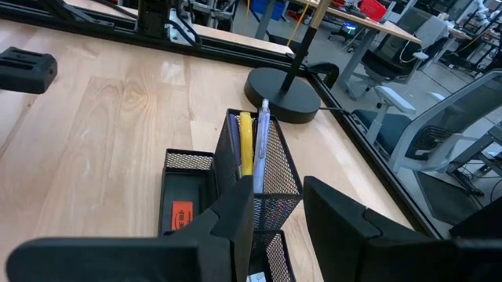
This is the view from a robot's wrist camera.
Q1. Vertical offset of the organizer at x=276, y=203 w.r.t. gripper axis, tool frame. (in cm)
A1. down 5.6 cm

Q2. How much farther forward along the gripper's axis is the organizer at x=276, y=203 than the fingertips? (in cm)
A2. about 6.9 cm

